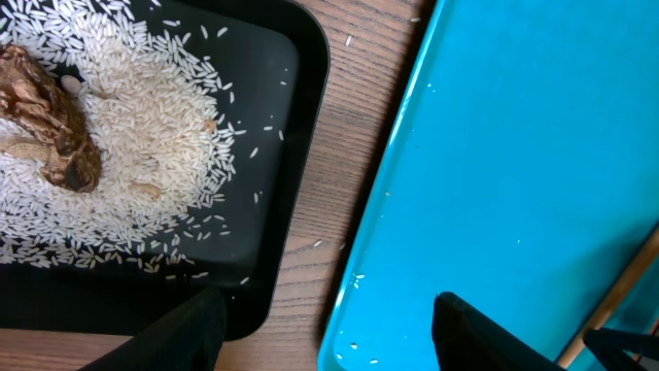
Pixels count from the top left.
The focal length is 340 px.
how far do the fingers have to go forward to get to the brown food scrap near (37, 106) About 8.4 cm, forward only.
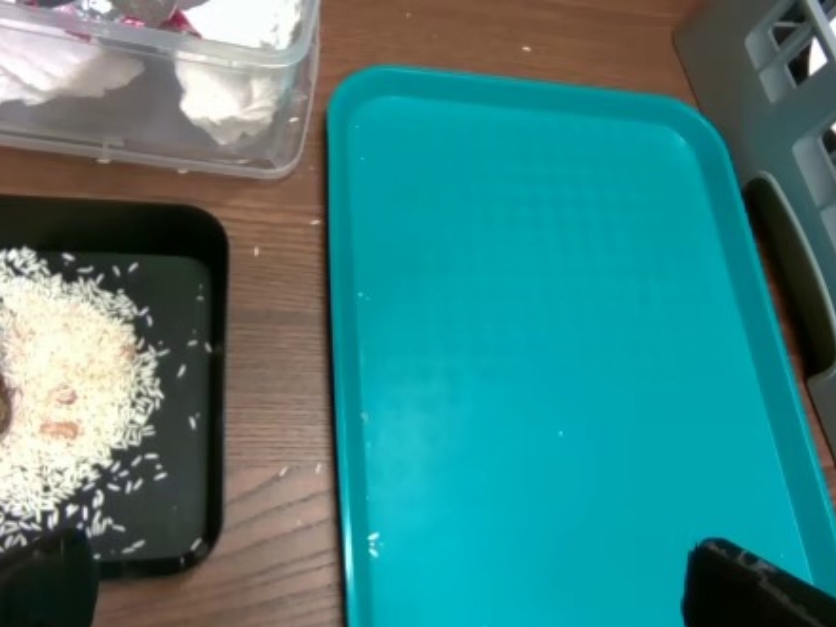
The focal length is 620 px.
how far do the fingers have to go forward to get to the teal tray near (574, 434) About 23.8 cm, forward only.
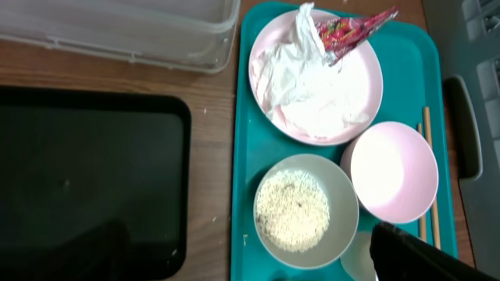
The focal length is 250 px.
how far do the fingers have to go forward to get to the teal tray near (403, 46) About 34.2 cm, forward only.
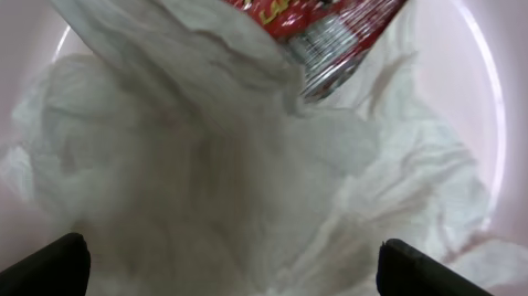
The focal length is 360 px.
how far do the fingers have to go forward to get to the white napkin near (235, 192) About 3.1 cm, forward only.
